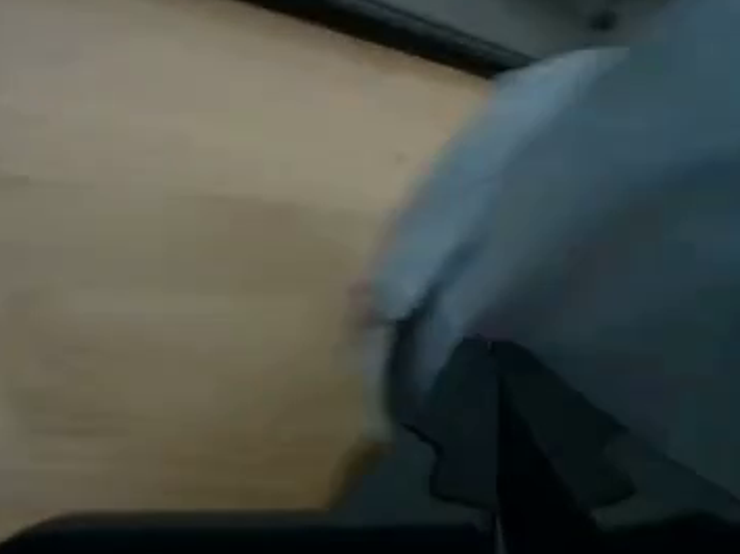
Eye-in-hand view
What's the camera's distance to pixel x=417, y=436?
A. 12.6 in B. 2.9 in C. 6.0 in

B.

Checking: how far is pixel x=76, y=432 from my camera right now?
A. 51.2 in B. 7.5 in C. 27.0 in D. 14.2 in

B.

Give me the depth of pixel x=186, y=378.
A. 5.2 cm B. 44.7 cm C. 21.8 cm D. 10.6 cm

C.

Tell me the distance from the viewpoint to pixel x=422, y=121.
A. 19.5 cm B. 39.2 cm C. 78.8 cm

B.

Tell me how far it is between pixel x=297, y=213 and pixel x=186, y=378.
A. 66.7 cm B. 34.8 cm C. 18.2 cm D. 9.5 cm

D.

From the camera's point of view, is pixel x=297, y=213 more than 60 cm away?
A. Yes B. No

B.

